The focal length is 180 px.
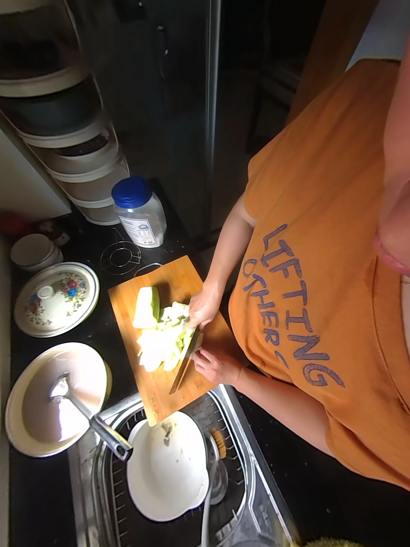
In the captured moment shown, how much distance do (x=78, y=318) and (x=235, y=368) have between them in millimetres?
433

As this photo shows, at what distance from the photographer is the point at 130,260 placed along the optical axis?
667 millimetres

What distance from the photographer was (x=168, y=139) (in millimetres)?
1003

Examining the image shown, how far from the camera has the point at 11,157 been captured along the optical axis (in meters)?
0.488

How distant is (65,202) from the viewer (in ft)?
2.098

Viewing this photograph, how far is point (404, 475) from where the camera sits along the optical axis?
7.66 inches

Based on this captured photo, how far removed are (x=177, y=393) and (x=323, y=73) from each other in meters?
1.428

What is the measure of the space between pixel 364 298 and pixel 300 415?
29.3 centimetres

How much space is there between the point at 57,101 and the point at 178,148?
0.787 metres

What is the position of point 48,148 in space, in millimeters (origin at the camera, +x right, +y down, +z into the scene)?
(-422, -337, 493)

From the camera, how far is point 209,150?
1.221m

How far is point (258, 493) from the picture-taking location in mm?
412

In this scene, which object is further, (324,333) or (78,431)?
(78,431)

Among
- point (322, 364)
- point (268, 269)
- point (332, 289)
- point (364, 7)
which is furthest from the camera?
point (364, 7)

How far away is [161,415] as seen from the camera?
0.444 metres

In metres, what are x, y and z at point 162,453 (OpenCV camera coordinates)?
(-0.125, 0.527, 0.534)

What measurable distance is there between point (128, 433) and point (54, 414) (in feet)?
0.619

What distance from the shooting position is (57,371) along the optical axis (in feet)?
1.465

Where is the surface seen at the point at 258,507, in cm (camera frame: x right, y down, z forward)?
(11.9, 51.5, 40.3)

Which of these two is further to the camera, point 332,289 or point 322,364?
point 322,364

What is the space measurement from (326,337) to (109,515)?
0.596m

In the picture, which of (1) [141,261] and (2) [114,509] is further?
(1) [141,261]

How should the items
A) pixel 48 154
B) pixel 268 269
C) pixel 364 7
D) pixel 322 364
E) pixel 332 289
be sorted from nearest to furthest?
pixel 332 289 < pixel 322 364 < pixel 268 269 < pixel 48 154 < pixel 364 7
